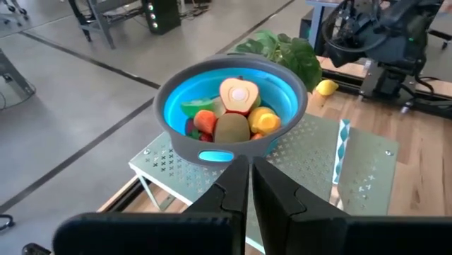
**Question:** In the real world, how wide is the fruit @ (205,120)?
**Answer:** 2.8cm.

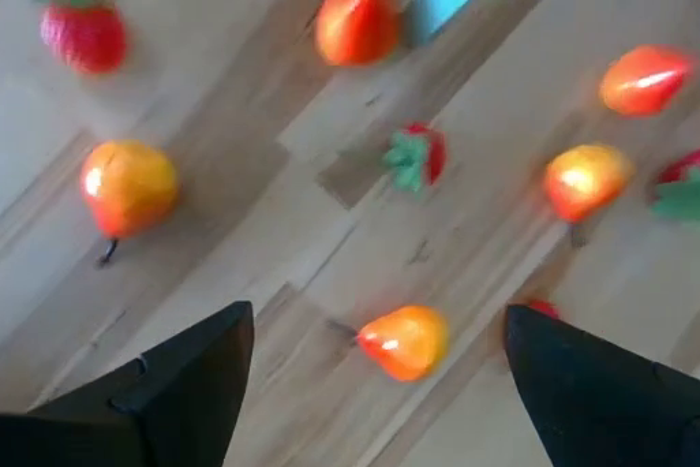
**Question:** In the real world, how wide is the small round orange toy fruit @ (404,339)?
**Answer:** 3.2cm.

